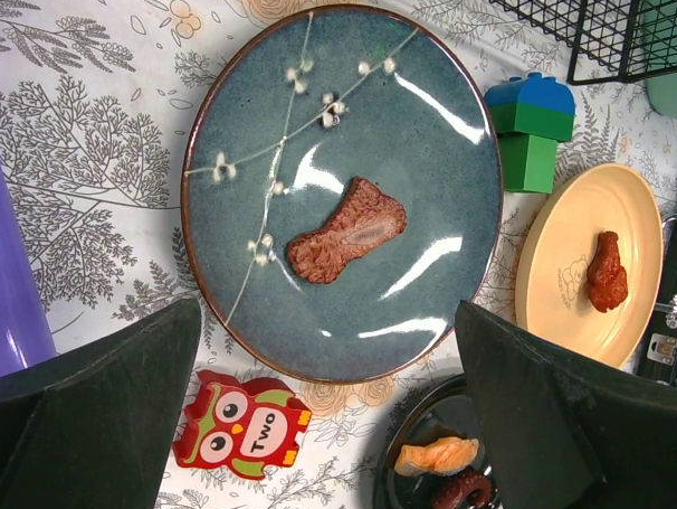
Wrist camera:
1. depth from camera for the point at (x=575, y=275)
Around 396 mm.
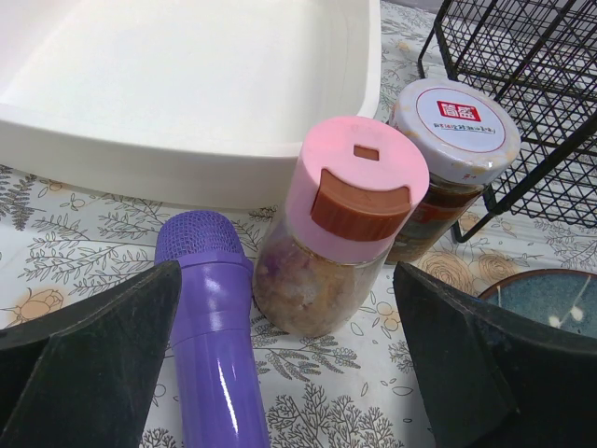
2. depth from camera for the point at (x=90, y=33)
Around 305 mm.
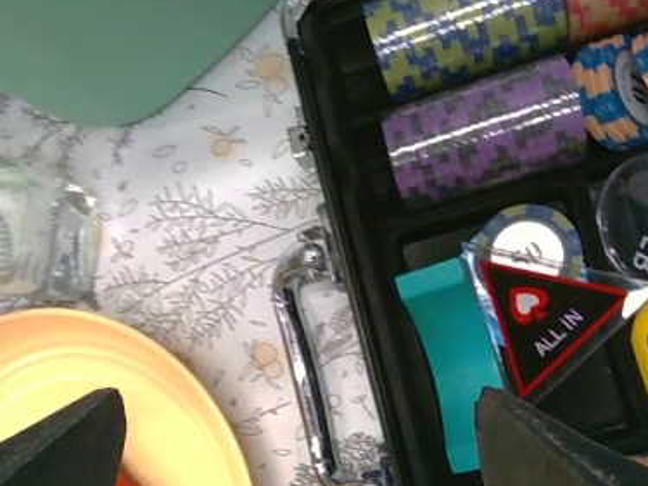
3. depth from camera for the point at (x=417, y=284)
Around 247 mm.
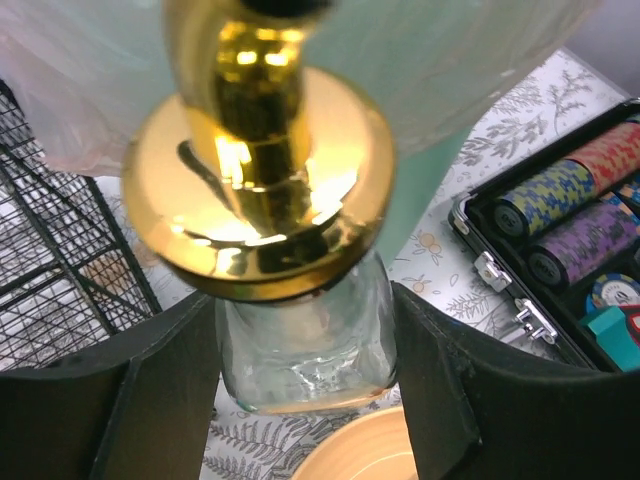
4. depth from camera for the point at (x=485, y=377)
Around 68 mm.
